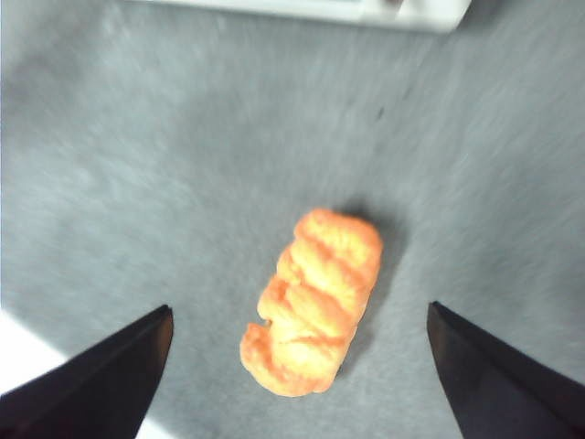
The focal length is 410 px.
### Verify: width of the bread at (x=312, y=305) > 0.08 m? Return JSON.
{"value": false}

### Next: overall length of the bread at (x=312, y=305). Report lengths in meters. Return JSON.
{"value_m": 0.105}

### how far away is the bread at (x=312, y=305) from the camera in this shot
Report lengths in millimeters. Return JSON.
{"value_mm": 228}

